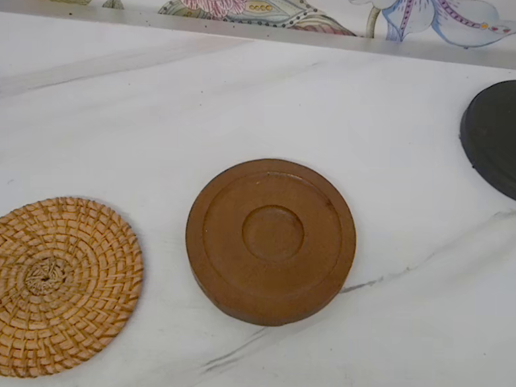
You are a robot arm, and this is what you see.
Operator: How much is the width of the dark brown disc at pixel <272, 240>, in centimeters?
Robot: 10.7 centimeters
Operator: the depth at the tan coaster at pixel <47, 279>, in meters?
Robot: 0.262 meters
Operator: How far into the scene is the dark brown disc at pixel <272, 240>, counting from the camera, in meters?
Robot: 0.287 meters
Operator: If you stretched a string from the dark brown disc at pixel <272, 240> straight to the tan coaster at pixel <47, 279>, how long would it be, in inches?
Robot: 5.3 inches
